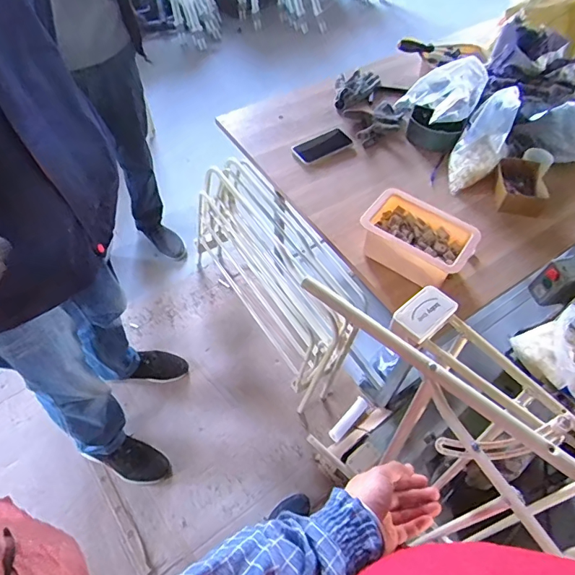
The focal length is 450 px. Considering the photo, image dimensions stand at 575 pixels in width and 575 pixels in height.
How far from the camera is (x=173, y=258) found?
5.881ft

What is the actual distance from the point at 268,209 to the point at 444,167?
526 millimetres

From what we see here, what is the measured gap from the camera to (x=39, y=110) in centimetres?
59.0

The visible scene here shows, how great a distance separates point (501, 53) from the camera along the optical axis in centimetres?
115.6

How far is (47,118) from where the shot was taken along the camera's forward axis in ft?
1.98

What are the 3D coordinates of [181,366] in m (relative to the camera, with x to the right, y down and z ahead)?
(-0.353, 0.264, 1.503)

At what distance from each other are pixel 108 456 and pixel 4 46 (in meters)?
1.10

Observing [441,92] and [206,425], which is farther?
[206,425]

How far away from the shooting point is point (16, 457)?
1351mm

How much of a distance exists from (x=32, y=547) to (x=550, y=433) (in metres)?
0.69

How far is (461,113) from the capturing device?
3.559 ft

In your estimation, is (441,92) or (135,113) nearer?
(441,92)

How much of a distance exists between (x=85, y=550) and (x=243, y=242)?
38.80 inches

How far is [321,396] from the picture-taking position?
4.981 ft

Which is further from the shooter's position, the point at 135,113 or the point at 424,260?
the point at 135,113

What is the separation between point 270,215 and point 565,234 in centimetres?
77.0

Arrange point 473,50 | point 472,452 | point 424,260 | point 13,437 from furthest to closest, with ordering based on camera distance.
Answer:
point 13,437 → point 473,50 → point 424,260 → point 472,452

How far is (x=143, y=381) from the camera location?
144.8cm

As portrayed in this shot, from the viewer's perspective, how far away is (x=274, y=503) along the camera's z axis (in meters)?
1.32

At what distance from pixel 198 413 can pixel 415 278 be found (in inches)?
35.17

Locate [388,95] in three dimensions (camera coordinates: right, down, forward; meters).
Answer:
(0.283, -0.538, 1.264)

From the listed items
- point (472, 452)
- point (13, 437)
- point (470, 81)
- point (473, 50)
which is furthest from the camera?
point (13, 437)

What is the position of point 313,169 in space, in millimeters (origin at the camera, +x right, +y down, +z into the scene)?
(62, -287, 1094)
